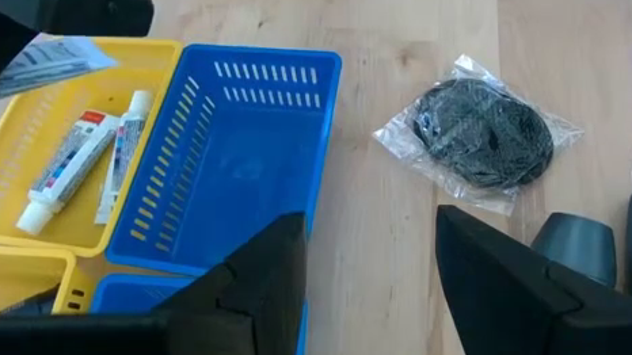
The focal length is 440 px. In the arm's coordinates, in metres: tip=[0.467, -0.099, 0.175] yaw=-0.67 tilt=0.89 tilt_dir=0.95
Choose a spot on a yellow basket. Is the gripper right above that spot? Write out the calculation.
Yellow basket: at (42, 113)
Going straight down, the gripper lands at: (368, 327)
Error right in the picture ≈ -0.229 m
Error up in the picture ≈ 0.144 m
Picture right, in the arm's axes = (cos(yaw), sin(yaw)) = (cos(-0.67), sin(-0.67)) = (0.784, -0.621)
Picture up, in the arm's axes = (-sin(yaw), cos(yaw)) = (0.621, 0.784)
Move = error right × picture right + error up × picture up = -0.229 × (0.784, -0.621) + 0.144 × (0.621, 0.784) = (-0.090, 0.255) m
New position = tip + move = (0.467, -0.099) + (-0.090, 0.255) = (0.377, 0.156) m
Length of the move = √((-0.090)² + 0.255²) = 0.270 m
Lined up (within 0.02 m)? 0.270 ≥ 0.02, so no
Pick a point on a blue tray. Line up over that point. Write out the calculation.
Blue tray: at (232, 159)
Going straight down, the gripper lands at: (368, 327)
Error right in the picture ≈ -0.092 m
Error up in the picture ≈ 0.115 m
Picture right, in the arm's axes = (cos(yaw), sin(yaw)) = (cos(-0.67), sin(-0.67)) = (0.784, -0.621)
Picture up, in the arm's axes = (-sin(yaw), cos(yaw)) = (0.621, 0.784)
Move = error right × picture right + error up × picture up = -0.092 × (0.784, -0.621) + 0.115 × (0.621, 0.784) = (-0.001, 0.147) m
New position = tip + move = (0.467, -0.099) + (-0.001, 0.147) = (0.466, 0.048) m
Length of the move = √((-0.001)² + 0.147²) = 0.147 m
Lined up already (within 0.02 m)? 0.147 ≥ 0.02, so no
